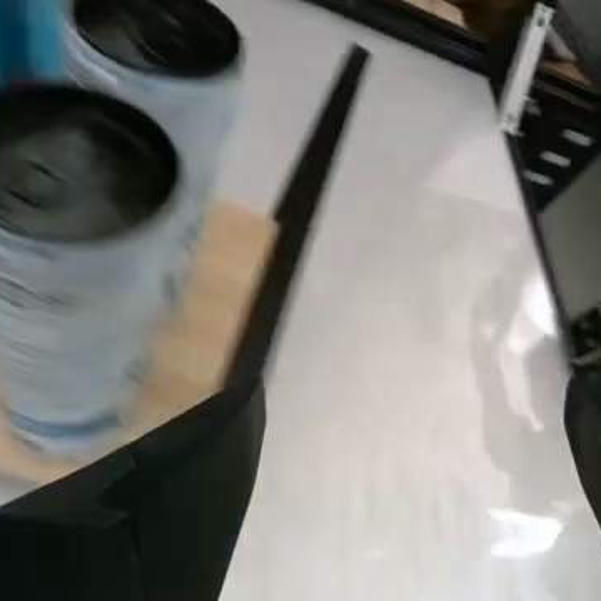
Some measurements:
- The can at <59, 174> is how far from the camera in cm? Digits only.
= 13.0
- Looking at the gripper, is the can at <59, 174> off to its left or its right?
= left
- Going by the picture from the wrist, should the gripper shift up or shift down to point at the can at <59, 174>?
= up
